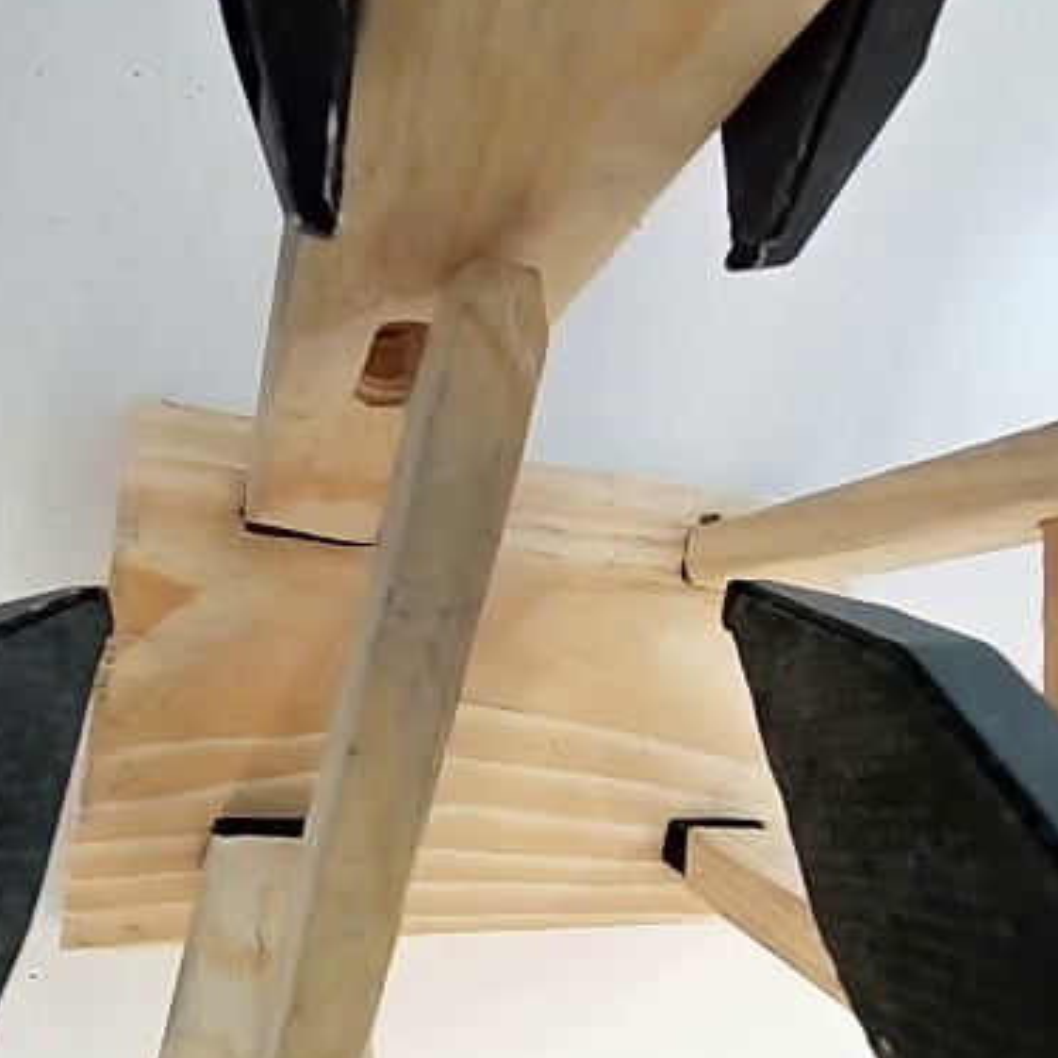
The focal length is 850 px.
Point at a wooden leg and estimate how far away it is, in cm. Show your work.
Position in the image: (485, 355)
Endpoints: (328, 734), (440, 762)
Size in pixels = √((440 - 328)² + (762 - 734)²) = 115 px
Actual size ≈ 1.2 cm
Distance = focal length · actual size / size in pixels = 850 · 1.2 / 115 = 8.9 cm
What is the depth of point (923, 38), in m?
0.08
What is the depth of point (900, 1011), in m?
0.07
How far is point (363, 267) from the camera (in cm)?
10.0
